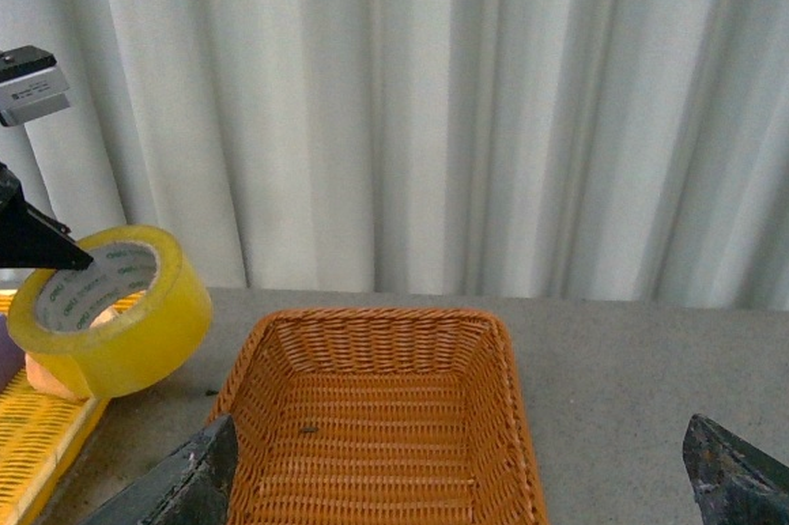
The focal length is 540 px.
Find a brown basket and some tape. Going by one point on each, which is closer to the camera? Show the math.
Brown basket: pixel (388, 505), depth ≈ 41.0 cm
Tape: pixel (116, 358), depth ≈ 32.8 cm
Compare the depths: 32.8 < 41.0
Closer: tape
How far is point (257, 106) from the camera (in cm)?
60.3
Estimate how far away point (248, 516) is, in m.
0.403
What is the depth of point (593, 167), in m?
0.656
